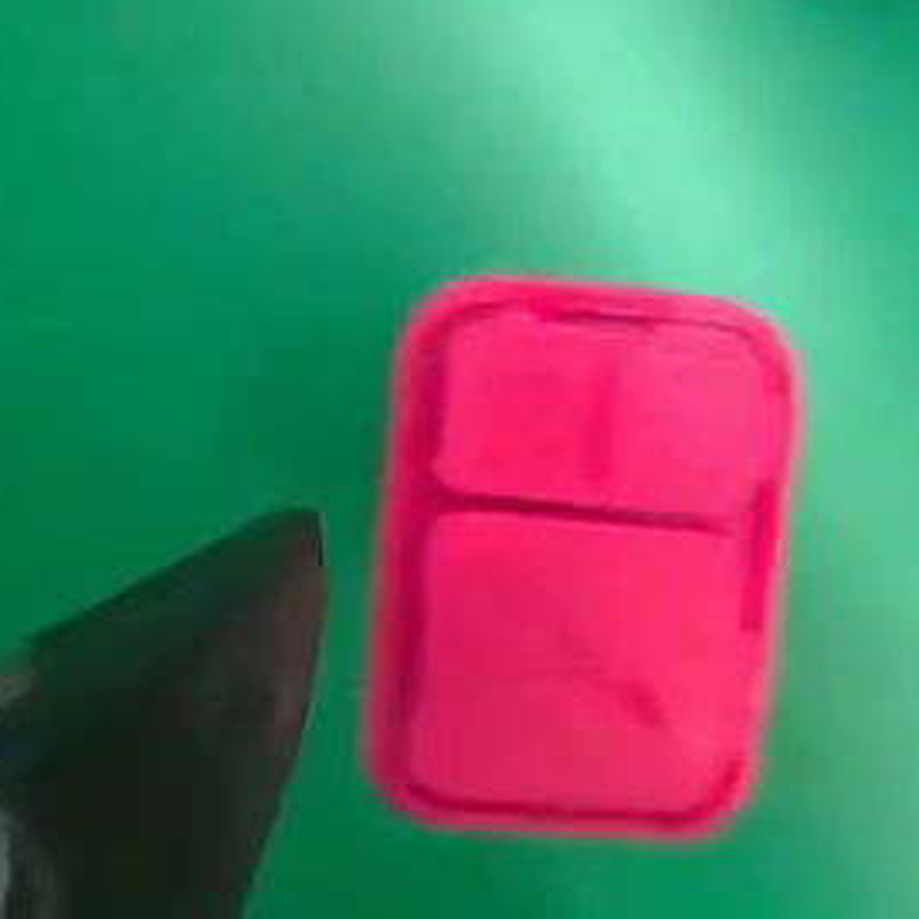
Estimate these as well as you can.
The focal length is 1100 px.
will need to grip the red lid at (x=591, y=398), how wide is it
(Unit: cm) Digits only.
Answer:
4.4
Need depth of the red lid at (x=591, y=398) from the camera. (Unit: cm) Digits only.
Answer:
11.6
